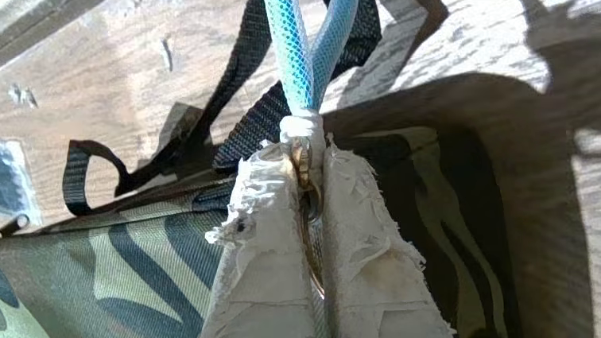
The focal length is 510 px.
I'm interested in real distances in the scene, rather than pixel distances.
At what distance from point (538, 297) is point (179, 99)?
0.980 feet

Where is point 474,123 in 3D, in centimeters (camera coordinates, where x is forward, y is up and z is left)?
(32.2, 2.7, -10.5)

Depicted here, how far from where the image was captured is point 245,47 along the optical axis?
36.4cm

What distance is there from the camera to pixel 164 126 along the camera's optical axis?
433 mm

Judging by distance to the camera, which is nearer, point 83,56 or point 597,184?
point 597,184

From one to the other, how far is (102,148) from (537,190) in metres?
0.363

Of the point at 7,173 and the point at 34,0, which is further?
the point at 7,173

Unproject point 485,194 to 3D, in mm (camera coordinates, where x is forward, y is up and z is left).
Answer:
(300, -15, -105)

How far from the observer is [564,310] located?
33.3 cm

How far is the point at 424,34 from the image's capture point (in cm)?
31.7

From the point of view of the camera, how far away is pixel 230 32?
37.5cm

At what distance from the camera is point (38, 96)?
500 mm

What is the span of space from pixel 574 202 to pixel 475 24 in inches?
4.71

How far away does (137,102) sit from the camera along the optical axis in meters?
0.438

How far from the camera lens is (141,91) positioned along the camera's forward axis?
43.2 centimetres

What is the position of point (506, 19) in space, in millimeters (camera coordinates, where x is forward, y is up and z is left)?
(296, 83, -113)

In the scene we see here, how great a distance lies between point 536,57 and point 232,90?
20.0cm

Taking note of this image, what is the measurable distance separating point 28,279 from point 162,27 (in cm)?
22.2

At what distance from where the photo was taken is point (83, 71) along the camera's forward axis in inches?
18.09

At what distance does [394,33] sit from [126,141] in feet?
0.852

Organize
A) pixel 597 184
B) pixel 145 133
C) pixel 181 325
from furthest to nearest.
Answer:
1. pixel 145 133
2. pixel 597 184
3. pixel 181 325

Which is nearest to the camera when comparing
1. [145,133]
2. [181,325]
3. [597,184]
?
[181,325]
